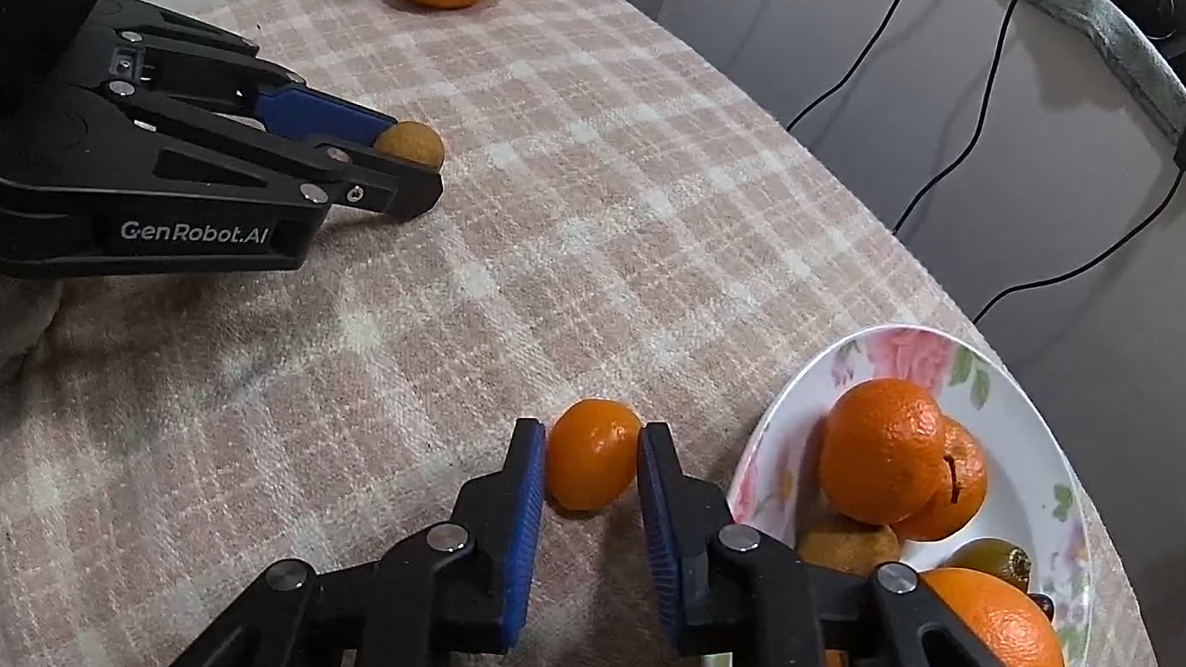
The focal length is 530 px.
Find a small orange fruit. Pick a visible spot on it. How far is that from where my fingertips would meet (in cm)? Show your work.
Where the fingertips would meet: pixel (590, 448), depth ≈ 12.9 cm
Small orange fruit: pixel (593, 441), depth ≈ 11.9 cm
Ahead = object depth - fingertip depth = 11.9 - 12.9 = -1.0 cm
Right of the fingertips ≈ 0.1 cm
Down from the fingertips ≈ -0.5 cm
Distance = √(ahead² + right² + down²) = √((-1.0)² + 0.1² + (-0.5)²) = 1.1 cm
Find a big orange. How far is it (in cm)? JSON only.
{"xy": [882, 433], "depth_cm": 10.2}
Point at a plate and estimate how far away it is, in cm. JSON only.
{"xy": [1020, 429], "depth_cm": 14.4}
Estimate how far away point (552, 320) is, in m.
0.157
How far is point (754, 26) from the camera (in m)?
0.414
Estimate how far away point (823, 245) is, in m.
0.210
